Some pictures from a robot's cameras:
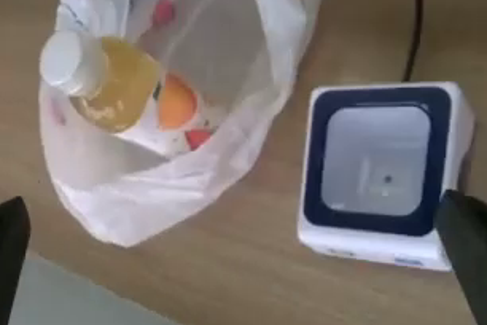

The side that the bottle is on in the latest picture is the left.
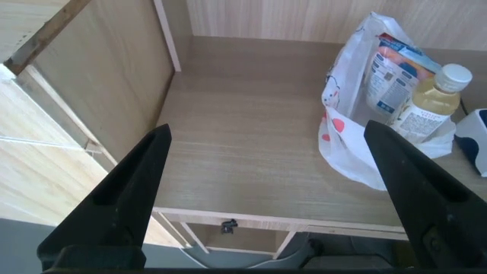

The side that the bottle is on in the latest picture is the right.
